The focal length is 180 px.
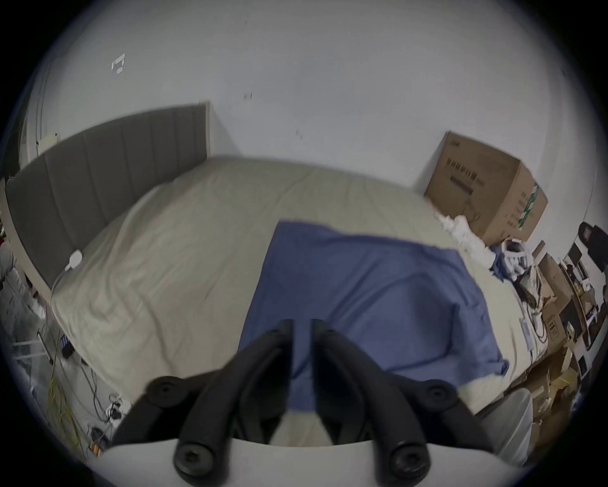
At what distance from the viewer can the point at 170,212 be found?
18.06 inches

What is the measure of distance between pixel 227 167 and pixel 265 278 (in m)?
0.724

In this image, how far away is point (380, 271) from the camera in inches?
15.30

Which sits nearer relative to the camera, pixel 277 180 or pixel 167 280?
pixel 167 280

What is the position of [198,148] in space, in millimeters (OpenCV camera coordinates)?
(-616, -558, 834)

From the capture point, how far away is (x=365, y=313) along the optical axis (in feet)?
0.993

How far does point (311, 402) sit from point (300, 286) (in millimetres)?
205

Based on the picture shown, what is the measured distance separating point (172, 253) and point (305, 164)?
0.878 m

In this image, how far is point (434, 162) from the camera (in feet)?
3.030

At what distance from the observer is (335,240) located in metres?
0.442

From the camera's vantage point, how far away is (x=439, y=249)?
0.452 m

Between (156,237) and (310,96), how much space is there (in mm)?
996

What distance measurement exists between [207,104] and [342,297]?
4.070ft

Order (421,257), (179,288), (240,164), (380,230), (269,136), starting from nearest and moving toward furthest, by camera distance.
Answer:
(179,288)
(421,257)
(380,230)
(240,164)
(269,136)

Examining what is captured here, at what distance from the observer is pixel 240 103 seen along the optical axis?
2.664 ft

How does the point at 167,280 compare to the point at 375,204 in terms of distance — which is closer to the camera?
the point at 167,280

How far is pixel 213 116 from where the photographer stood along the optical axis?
0.852 metres

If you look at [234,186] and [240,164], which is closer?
[234,186]

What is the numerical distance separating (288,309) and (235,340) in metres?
0.105

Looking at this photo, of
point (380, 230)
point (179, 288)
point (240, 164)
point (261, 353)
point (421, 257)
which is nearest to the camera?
point (261, 353)

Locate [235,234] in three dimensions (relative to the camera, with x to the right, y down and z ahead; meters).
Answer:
(-0.169, -0.023, 0.424)

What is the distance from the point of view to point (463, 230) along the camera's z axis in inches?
24.43

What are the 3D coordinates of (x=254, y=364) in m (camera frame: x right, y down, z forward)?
(-0.020, 0.050, 0.062)
